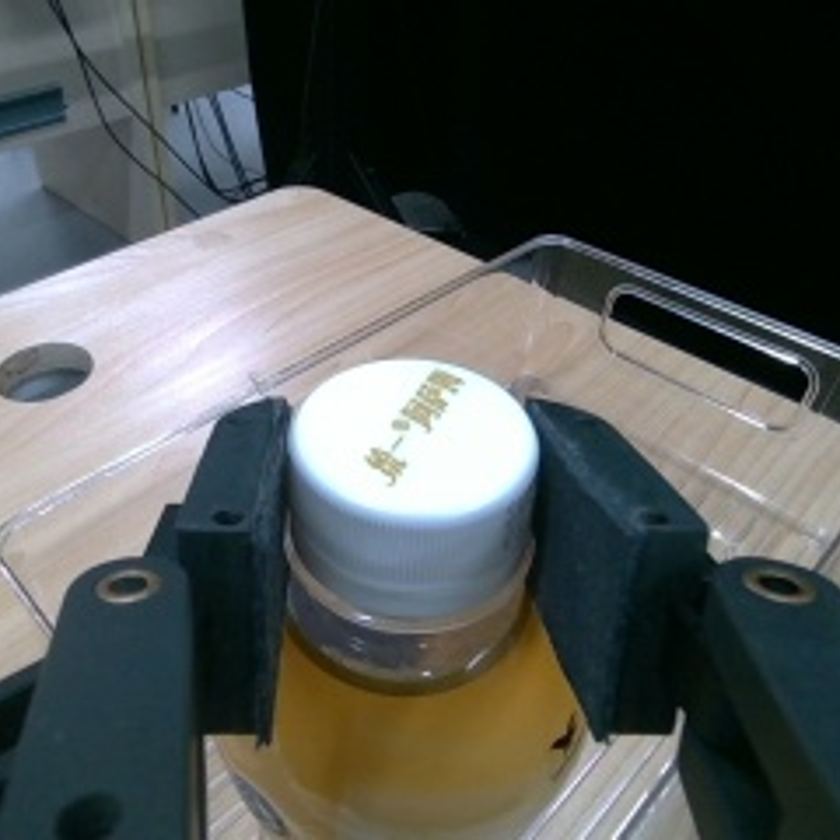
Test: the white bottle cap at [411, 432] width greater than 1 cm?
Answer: yes
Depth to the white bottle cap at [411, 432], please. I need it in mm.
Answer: 83
